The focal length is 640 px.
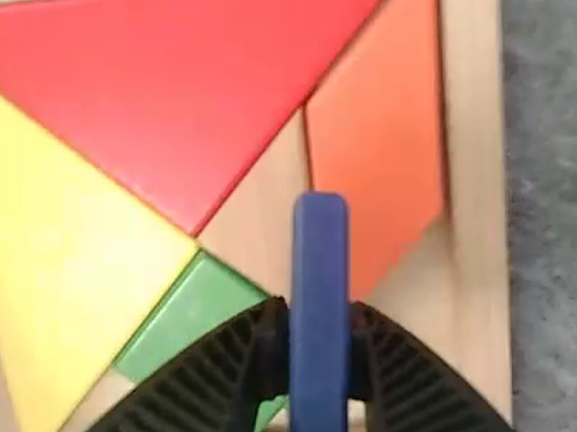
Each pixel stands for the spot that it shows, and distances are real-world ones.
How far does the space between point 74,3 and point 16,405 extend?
9.0 cm

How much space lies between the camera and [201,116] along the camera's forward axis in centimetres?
12.6

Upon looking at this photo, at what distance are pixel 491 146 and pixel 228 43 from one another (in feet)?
0.18

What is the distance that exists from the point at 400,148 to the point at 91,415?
0.10m

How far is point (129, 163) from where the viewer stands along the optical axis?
13.1 cm

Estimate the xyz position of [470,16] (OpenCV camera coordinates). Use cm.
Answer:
(3.3, -3.7, 11.5)

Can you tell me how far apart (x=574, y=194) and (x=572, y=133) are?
0.01 metres

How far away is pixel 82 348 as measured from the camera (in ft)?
0.47

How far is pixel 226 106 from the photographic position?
12.5cm

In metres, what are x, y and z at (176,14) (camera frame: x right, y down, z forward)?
(-0.021, -0.038, 0.122)

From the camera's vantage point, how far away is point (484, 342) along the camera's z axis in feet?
0.44

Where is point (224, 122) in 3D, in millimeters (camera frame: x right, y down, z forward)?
(-12, -18, 126)

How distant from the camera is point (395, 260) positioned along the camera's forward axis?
5.09 inches

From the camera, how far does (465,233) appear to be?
0.419 ft

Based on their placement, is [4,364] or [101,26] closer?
[101,26]

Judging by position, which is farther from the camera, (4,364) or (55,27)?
(4,364)

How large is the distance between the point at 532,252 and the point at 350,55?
0.06 m

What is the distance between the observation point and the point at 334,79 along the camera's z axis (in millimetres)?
121

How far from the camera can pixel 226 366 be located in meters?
0.11

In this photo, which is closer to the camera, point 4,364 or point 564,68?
point 564,68

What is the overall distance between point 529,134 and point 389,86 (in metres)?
0.03
